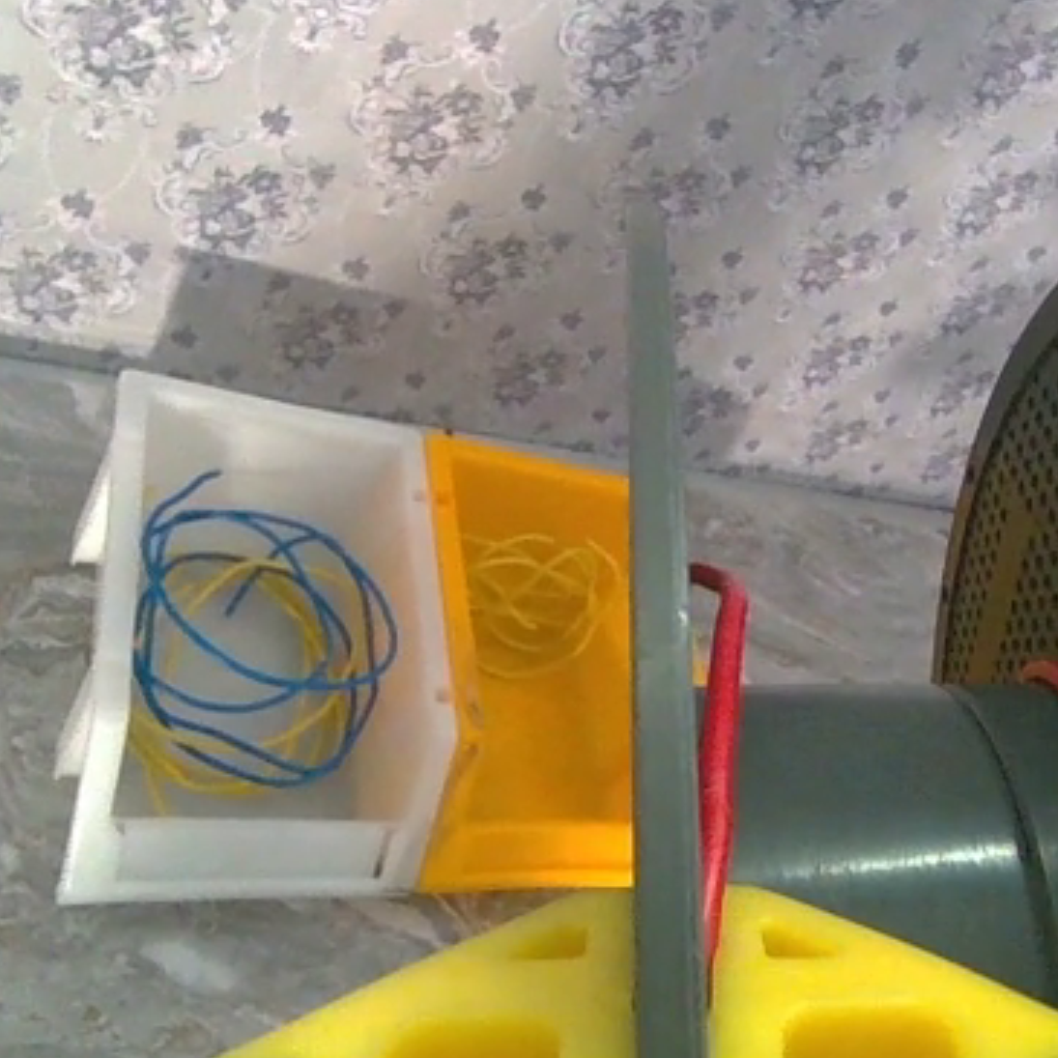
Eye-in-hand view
Which way, right or left, should the white bin near (x=349, y=833) be shifted to be centred horizontally in the image?
right

Determine if the white bin near (x=349, y=833) sits right or left of the yellow bin near (x=534, y=798) in the picture.
left

Does the white bin near (x=349, y=833) have a width above 28 centimetres? Answer yes or no.
no

